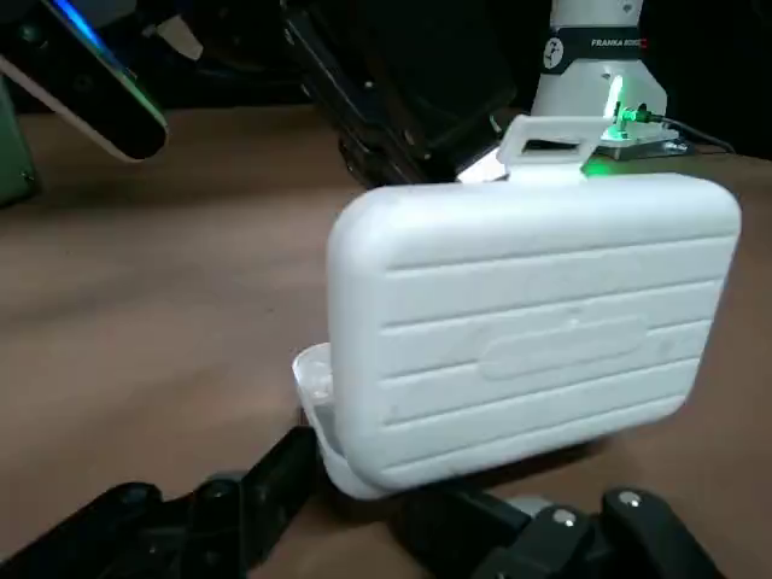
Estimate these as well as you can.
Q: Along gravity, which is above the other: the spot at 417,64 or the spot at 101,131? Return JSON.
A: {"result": "spot at 417,64"}
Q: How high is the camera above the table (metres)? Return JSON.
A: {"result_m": 0.128}
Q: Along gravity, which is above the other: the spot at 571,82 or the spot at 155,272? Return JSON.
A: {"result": "spot at 571,82"}
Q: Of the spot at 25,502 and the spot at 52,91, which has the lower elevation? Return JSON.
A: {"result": "spot at 25,502"}
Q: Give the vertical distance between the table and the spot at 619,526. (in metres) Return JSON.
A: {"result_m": 0.043}
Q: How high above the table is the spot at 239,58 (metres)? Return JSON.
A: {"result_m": 0.123}
